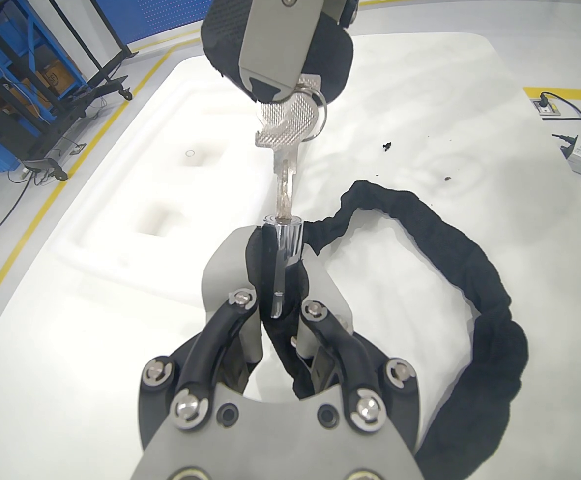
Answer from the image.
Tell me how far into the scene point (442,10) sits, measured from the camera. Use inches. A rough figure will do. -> 73 in
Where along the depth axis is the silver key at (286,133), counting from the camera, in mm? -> 91 mm
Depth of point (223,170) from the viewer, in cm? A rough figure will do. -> 24 cm
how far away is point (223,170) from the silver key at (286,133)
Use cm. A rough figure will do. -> 17 cm
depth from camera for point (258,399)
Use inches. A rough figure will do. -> 6 in
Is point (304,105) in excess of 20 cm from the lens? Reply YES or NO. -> NO
